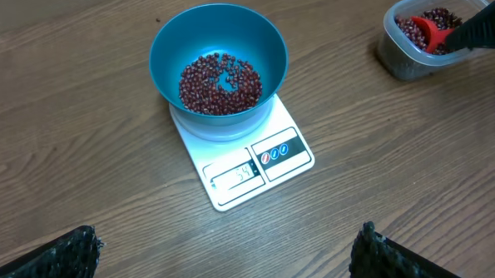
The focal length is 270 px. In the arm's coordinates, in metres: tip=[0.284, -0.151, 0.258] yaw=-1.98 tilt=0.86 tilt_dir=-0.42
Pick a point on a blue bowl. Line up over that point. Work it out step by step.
Blue bowl: pixel (222, 28)
Spot straight below the gripper: (224, 255)
Gap right in the image: about -0.008 m
Gap up in the image: about 0.294 m
Image right, in the arm's axes = (cos(yaw), sin(yaw)) = (cos(-1.98), sin(-1.98)) = (-0.398, -0.917)
Image up, in the arm's axes = (-sin(yaw), cos(yaw)) = (0.917, -0.398)
Move = gap right * image right + gap up * image up = -0.008 * (-0.398, -0.917) + 0.294 * (0.917, -0.398) = (0.273, -0.110) m
Goal = tip + move = (0.284, -0.151) + (0.273, -0.110) = (0.557, -0.261) m
Length of the move = sqrt(0.273^2 + (-0.110)^2) = 0.294 m
Already lined up (within 0.02 m)? 0.294 >= 0.02, so no
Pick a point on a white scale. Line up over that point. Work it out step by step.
White scale: pixel (249, 154)
Spot straight below the gripper: (224, 255)
Gap right in the image: about 0.032 m
Gap up in the image: about 0.127 m
Image right, in the arm's axes = (cos(yaw), sin(yaw)) = (cos(-1.98), sin(-1.98)) = (-0.398, -0.917)
Image up, in the arm's axes = (-sin(yaw), cos(yaw)) = (0.917, -0.398)
Move = gap right * image right + gap up * image up = 0.032 * (-0.398, -0.917) + 0.127 * (0.917, -0.398) = (0.104, -0.080) m
Goal = tip + move = (0.284, -0.151) + (0.104, -0.080) = (0.388, -0.231) m
Length of the move = sqrt(0.104^2 + (-0.080)^2) = 0.131 m
Already lined up (within 0.02 m)? 0.131 >= 0.02, so no
